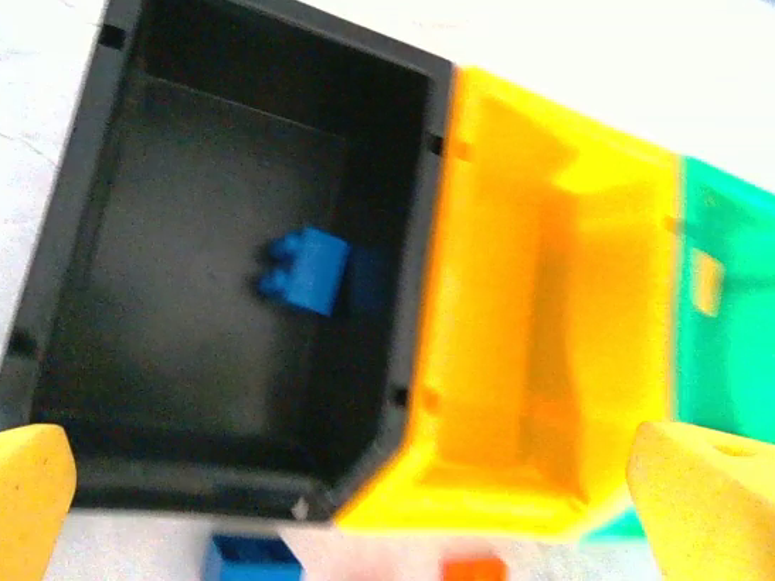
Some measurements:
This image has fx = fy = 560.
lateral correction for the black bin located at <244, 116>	left
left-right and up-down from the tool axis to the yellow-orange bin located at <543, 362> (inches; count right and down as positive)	[+4.0, +4.2]
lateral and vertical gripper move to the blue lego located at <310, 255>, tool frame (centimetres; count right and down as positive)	[-1.4, +3.1]
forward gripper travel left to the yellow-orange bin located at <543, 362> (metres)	0.159
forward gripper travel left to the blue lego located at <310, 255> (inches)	5.2
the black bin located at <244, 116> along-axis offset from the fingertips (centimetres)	18.6
